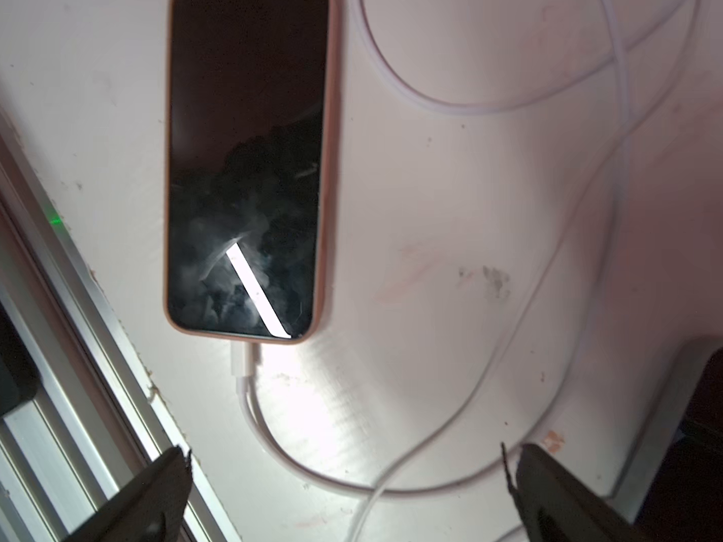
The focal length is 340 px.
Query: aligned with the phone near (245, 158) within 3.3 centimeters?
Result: no
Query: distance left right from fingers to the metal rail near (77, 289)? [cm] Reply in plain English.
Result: The TCP must translate sideways to align with the metal rail near (77, 289), by 13.8 centimeters left.
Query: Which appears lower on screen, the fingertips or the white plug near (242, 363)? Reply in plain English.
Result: The fingertips are lower in the shot.
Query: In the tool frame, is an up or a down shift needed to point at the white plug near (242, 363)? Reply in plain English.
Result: To aim directly at the white plug near (242, 363), the end effector must shift, in its own frame, down.
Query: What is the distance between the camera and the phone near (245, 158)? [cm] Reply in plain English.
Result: By my estimate, the phone near (245, 158) is 14.9 centimeters from the camera.
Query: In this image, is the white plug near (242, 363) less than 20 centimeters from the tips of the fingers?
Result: yes
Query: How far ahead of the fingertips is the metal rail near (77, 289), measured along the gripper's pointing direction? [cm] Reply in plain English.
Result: Only counting the approach direction, the metal rail near (77, 289) is forward of the fingertip plane by 8.8 centimeters.
